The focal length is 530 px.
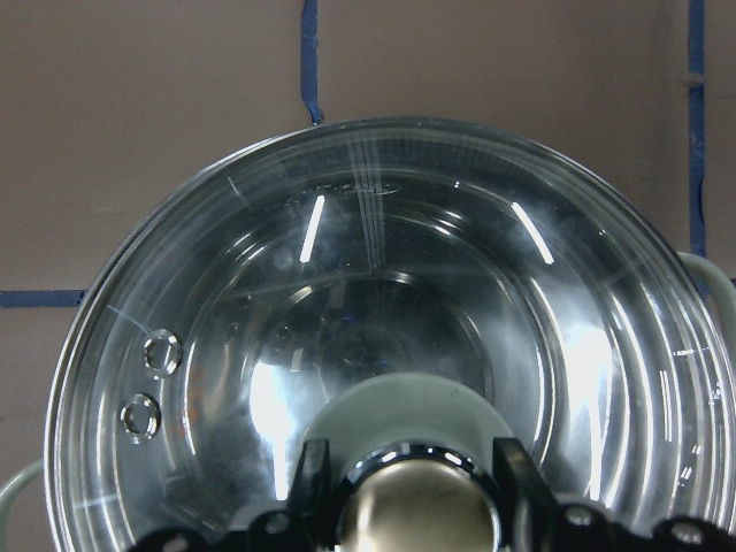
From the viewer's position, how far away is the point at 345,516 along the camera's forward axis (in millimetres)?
136

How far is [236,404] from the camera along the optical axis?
0.884ft

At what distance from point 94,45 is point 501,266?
272 mm

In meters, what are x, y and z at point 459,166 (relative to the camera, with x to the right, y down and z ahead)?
(0.036, -0.045, 0.218)

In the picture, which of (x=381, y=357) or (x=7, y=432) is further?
(x=7, y=432)

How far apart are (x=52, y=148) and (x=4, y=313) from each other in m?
0.103

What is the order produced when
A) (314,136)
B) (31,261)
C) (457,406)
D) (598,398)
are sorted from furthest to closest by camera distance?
1. (31,261)
2. (598,398)
3. (314,136)
4. (457,406)

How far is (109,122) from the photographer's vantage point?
0.321m

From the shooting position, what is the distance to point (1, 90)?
0.319m

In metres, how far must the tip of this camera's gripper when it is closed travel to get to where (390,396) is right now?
0.022

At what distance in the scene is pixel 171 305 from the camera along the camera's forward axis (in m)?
0.225

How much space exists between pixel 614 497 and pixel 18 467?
1.087 ft

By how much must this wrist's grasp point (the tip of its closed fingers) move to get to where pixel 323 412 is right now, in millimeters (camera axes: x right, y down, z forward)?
(-27, -14, 10)

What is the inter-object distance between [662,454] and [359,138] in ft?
0.581

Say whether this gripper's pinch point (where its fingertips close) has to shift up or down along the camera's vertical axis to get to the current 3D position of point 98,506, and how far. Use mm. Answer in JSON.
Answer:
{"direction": "down", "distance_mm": 28}

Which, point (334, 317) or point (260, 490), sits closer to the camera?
point (260, 490)

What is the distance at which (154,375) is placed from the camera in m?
0.229

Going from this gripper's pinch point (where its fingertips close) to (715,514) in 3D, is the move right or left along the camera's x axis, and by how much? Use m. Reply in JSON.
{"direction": "right", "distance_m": 0.113}

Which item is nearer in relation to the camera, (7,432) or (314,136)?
(314,136)

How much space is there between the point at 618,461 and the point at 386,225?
149 millimetres

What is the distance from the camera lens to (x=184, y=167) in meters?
0.323

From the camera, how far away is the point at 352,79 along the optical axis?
1.067 ft

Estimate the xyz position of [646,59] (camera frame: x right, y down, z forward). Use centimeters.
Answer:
(17.2, -13.5, 33.1)

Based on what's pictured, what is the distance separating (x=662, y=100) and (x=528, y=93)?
0.085 metres

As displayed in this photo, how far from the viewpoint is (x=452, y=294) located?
0.936ft

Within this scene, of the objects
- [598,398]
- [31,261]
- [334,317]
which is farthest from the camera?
[31,261]

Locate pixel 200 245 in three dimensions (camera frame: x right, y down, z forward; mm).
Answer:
(-70, -13, 219)
